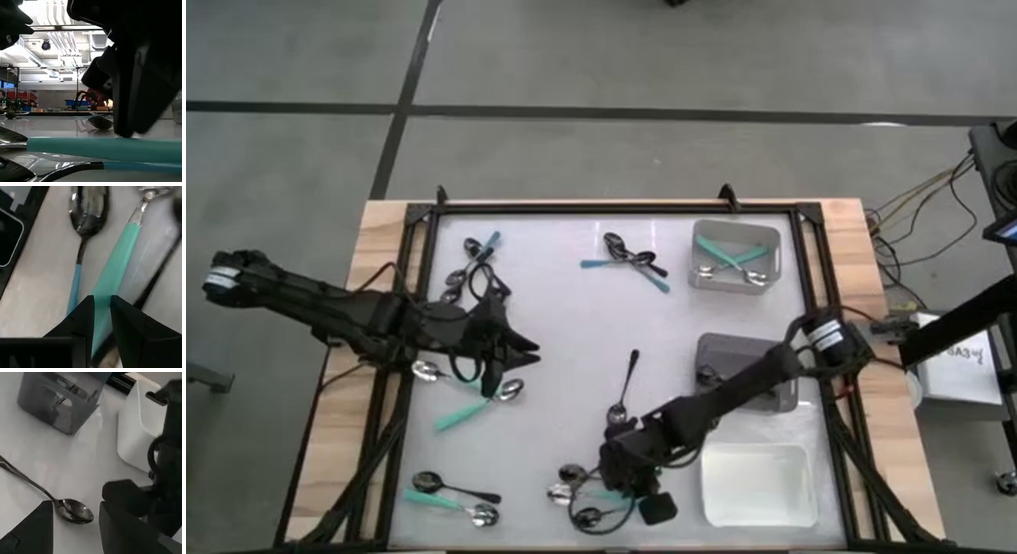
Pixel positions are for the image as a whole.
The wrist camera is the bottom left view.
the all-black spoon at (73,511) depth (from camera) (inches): 13.1
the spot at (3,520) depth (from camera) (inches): 11.4
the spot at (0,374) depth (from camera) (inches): 18.1
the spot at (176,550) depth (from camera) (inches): 2.6
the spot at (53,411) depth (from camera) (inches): 16.4
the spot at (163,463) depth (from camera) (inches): 12.3
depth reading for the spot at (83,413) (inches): 16.2
